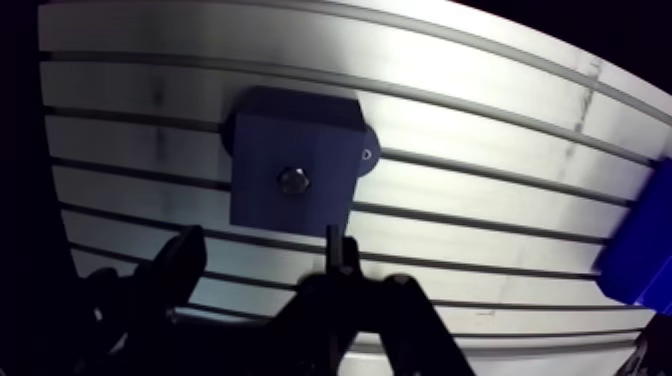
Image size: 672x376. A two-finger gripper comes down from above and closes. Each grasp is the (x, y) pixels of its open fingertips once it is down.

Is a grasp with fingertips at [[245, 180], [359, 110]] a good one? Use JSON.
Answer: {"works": false, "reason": "finger_hits_object"}

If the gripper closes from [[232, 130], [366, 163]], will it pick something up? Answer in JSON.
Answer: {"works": true}

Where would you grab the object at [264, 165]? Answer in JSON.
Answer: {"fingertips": [[229, 152], [364, 171]]}

